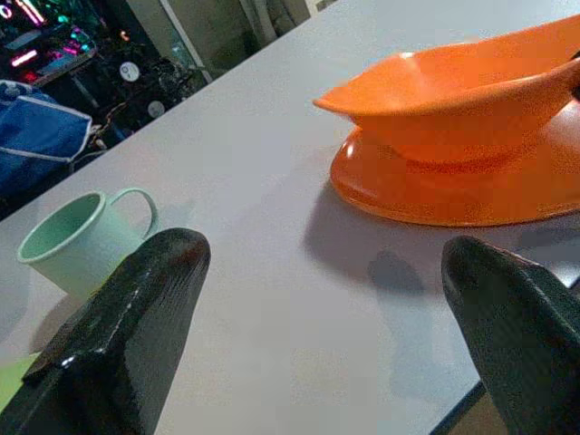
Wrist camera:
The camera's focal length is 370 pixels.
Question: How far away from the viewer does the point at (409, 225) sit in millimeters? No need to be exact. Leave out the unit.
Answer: 240

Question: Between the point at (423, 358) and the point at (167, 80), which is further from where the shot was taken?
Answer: point at (167, 80)

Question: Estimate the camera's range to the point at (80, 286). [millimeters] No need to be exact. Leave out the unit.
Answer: 294

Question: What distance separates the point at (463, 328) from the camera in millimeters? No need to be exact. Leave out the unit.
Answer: 90

